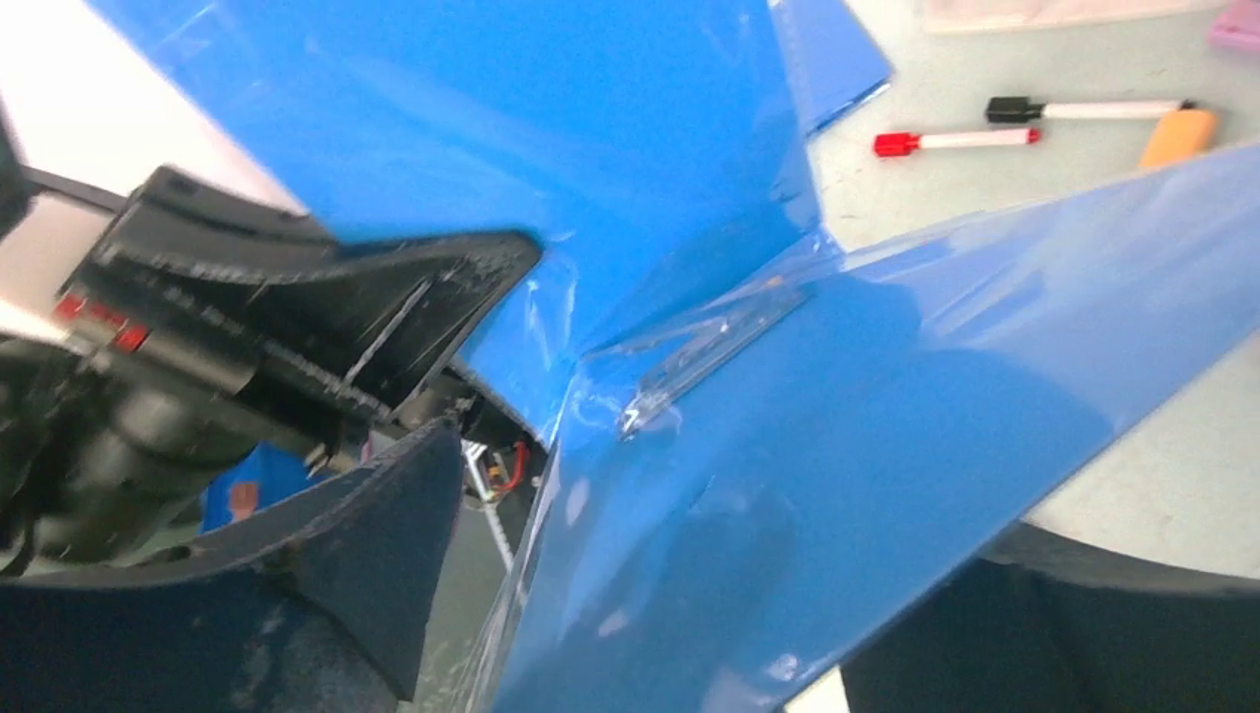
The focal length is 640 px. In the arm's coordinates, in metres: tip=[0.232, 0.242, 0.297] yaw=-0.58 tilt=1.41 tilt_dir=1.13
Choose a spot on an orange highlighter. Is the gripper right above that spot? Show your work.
Orange highlighter: pixel (1187, 125)
Where the gripper would land: (978, 565)
Error right in the image ≈ 0.153 m
Error up in the image ≈ 0.202 m
Image right, in the arm's axes = (cos(yaw), sin(yaw)) = (cos(-0.58), sin(-0.58)) = (0.836, -0.548)
Image up, in the arm's axes = (-sin(yaw), cos(yaw)) = (0.548, 0.836)
Move = error right × image right + error up × image up = 0.153 × (0.836, -0.548) + 0.202 × (0.548, 0.836) = (0.239, 0.085) m
Goal = tip + move = (0.232, 0.242) + (0.239, 0.085) = (0.471, 0.327) m
Length of the move = √(0.239² + 0.085²) = 0.254 m
Lined up (within 0.02 m)? 0.254 ≥ 0.02, so no
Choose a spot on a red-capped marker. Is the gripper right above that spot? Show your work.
Red-capped marker: pixel (895, 144)
Where the gripper would land: (978, 565)
Error right in the image ≈ 0.013 m (measured in the arm's xy plane; from this camera angle, the point appears left of the landing spot)
Error up in the image ≈ 0.281 m
Image right, in the arm's axes = (cos(yaw), sin(yaw)) = (cos(-0.58), sin(-0.58)) = (0.836, -0.548)
Image up, in the arm's axes = (-sin(yaw), cos(yaw)) = (0.548, 0.836)
Move = error right × image right + error up × image up = 0.013 × (0.836, -0.548) + 0.281 × (0.548, 0.836) = (0.165, 0.228) m
Goal = tip + move = (0.232, 0.242) + (0.165, 0.228) = (0.397, 0.470) m
Length of the move = √(0.165² + 0.228²) = 0.281 m
Lined up (within 0.02 m)? 0.281 ≥ 0.02, so no
